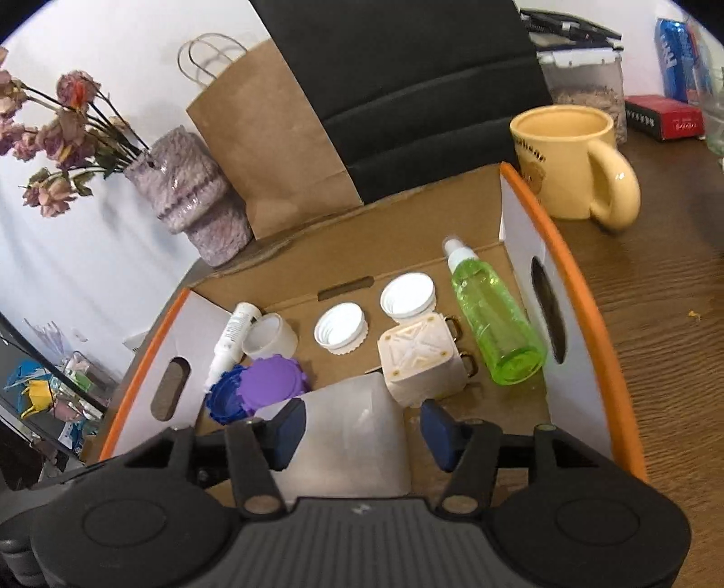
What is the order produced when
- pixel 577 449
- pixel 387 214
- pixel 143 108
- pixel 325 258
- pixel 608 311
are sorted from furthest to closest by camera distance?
pixel 143 108, pixel 325 258, pixel 387 214, pixel 608 311, pixel 577 449

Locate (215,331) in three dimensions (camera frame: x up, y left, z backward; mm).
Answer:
(-5, 158, -335)

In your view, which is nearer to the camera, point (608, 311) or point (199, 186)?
point (608, 311)

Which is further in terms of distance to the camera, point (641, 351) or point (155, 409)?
point (155, 409)

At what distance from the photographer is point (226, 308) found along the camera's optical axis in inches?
13.90

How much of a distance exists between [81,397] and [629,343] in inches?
42.79

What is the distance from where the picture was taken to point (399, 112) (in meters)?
0.312

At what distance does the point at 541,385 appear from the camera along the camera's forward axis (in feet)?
0.555

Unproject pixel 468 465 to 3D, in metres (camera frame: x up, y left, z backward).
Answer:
(-0.032, -0.024, -0.071)

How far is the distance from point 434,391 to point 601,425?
0.101m

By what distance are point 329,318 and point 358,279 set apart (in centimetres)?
5.6

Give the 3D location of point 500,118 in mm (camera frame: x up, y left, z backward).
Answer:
(222, -146, -287)

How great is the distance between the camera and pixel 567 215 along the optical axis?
0.239 meters

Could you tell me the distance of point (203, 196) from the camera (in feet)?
1.491

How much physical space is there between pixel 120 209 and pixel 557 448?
0.881m

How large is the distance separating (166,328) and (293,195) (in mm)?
264

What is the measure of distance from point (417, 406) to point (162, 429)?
0.223m

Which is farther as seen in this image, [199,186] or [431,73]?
[199,186]

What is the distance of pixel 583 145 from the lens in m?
0.181

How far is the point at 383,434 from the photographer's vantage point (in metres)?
0.155

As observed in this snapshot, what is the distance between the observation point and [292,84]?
33.4cm

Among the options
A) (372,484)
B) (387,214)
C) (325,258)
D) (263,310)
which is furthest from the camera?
(263,310)

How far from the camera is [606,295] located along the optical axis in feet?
0.595
